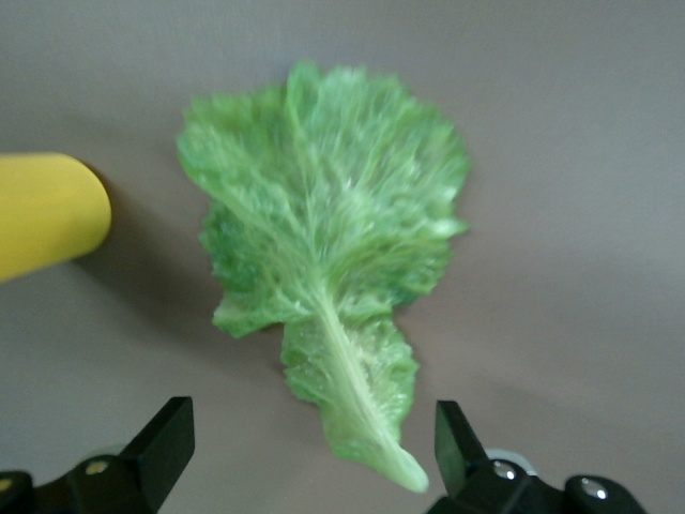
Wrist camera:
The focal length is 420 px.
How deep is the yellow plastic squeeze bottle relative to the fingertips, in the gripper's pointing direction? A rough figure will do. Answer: 1 centimetre
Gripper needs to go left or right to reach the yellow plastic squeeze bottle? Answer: left
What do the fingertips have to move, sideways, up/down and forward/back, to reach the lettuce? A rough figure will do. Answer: right 1 centimetre, up 9 centimetres, forward 1 centimetre
